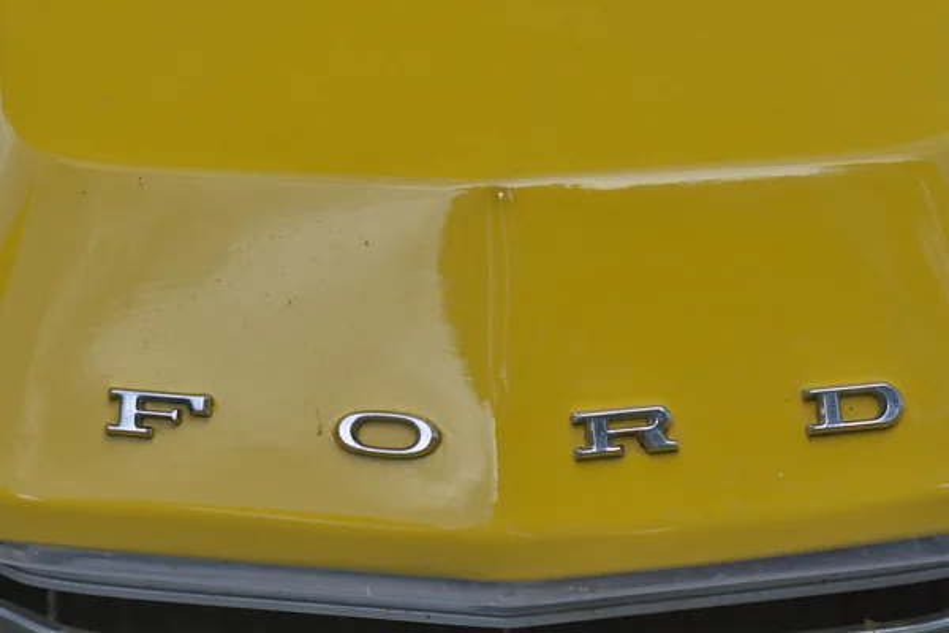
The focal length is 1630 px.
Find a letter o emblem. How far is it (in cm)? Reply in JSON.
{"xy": [386, 418], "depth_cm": 86.3}
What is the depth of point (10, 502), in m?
0.873
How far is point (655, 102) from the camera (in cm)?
92.9
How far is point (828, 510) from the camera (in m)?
0.884
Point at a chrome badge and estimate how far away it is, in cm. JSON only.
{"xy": [608, 432], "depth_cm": 86.6}
